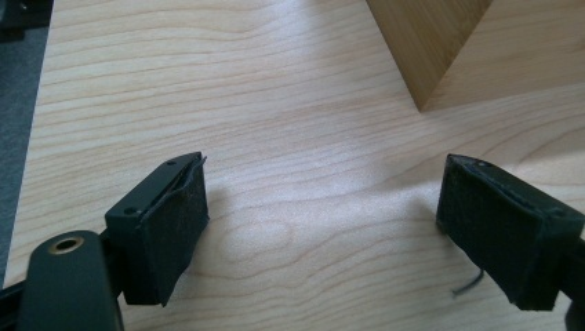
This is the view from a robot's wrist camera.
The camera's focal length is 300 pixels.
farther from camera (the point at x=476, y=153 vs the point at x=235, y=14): The point at x=235, y=14
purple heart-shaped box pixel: No purple heart-shaped box in this image
